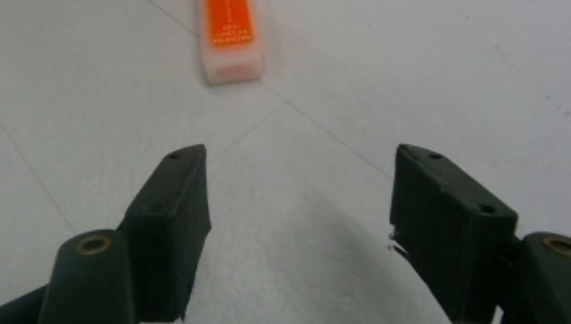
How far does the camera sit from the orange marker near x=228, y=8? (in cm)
16.8 centimeters

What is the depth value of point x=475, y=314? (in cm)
7.4 centimeters

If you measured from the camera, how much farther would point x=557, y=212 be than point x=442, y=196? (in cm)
5.6 centimeters

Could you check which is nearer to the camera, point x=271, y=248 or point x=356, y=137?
point x=271, y=248

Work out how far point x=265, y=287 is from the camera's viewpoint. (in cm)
12.1 centimeters

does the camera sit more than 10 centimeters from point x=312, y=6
yes

